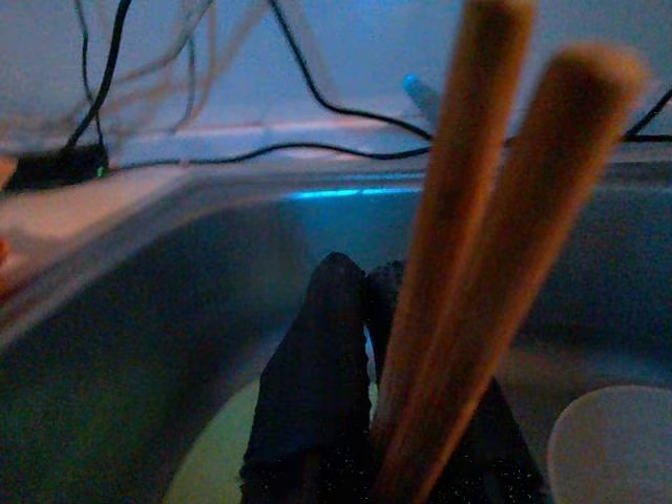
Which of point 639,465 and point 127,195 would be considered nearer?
point 639,465

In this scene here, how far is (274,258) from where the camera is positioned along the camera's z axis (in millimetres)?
380

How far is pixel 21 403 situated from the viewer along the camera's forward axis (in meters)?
0.211

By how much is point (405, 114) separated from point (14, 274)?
1.100 ft

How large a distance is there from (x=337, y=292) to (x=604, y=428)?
0.924 feet

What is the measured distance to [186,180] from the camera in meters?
0.418

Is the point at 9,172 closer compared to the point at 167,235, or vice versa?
the point at 167,235

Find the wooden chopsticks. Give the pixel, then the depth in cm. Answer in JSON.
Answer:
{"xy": [492, 210], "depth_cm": 4.6}

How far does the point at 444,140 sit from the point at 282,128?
41.4 centimetres

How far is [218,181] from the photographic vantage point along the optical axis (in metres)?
0.403

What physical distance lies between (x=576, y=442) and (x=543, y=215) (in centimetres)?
28.7

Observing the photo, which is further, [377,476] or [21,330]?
[21,330]

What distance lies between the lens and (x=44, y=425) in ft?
0.724

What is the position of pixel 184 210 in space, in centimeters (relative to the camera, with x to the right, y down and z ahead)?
(-13.1, -3.0, 35.7)

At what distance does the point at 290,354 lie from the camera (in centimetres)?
6.6

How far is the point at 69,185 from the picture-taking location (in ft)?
1.464

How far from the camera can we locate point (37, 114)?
0.486 m

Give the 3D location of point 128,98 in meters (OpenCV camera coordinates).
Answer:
(-0.230, -0.163, 0.460)
